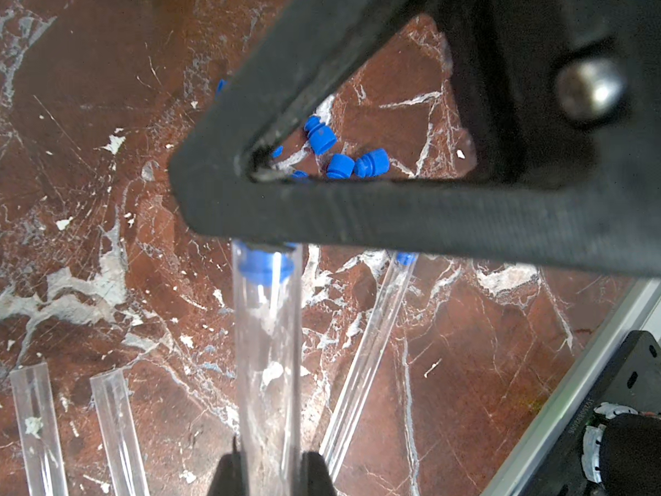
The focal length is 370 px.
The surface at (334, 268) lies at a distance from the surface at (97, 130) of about 0.158 m.
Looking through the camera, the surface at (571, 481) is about 0.288 m away.
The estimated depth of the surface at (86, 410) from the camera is 0.168 m.
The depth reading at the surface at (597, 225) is 0.050 m.
